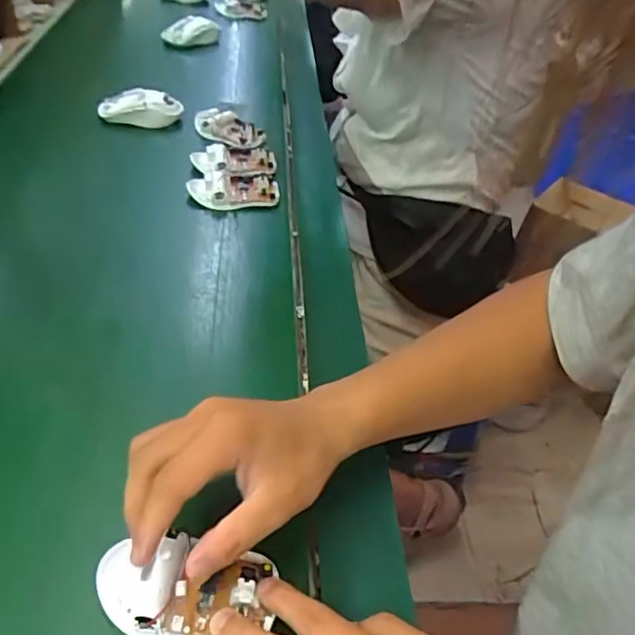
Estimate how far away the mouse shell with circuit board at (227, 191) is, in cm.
61.5
